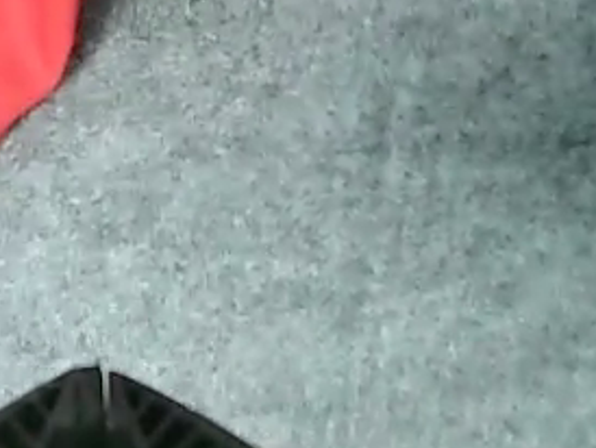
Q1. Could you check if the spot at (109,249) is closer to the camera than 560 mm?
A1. yes

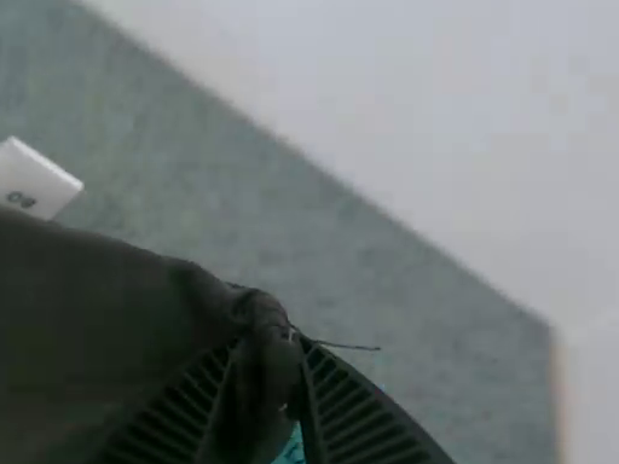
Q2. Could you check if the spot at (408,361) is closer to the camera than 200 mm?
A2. no

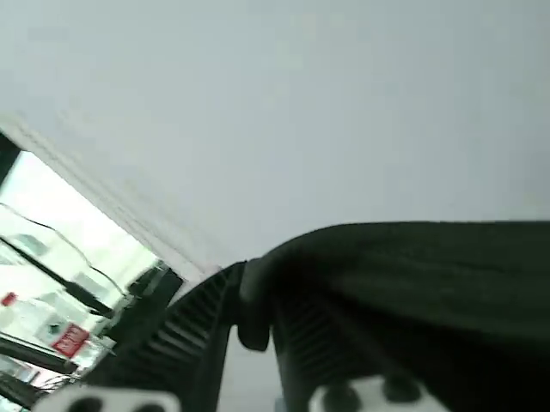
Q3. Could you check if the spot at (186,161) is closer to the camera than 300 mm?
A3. no

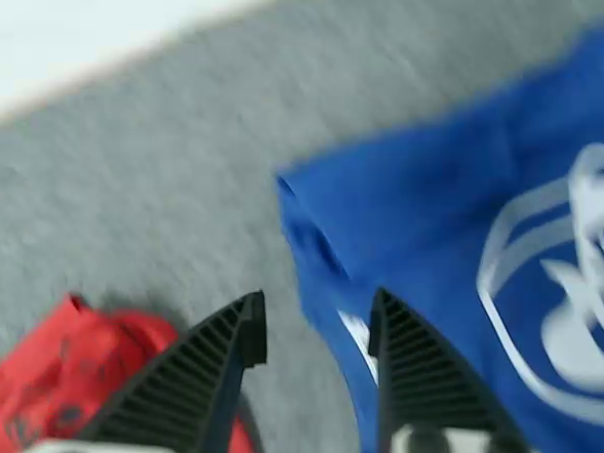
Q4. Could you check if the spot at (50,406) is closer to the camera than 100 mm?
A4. no

